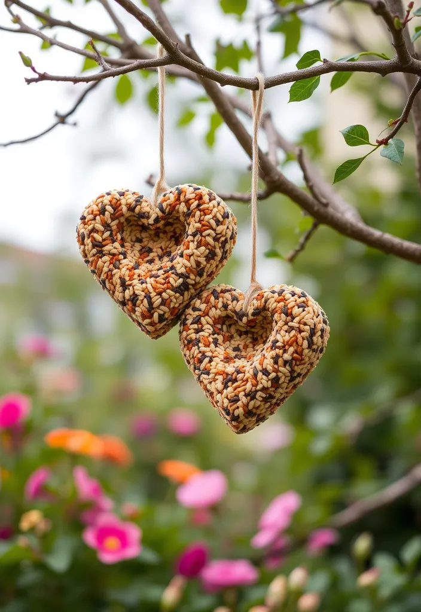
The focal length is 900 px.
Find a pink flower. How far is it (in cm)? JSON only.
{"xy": [113, 538], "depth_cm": 81.7}
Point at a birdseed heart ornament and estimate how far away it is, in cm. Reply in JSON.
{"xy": [156, 250], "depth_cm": 60.4}
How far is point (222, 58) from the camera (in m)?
0.759
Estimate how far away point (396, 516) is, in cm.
114.2
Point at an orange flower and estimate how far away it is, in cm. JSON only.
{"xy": [75, 441], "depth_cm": 87.6}
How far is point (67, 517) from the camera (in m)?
0.881
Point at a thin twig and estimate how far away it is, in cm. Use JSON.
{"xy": [302, 241], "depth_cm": 68.4}
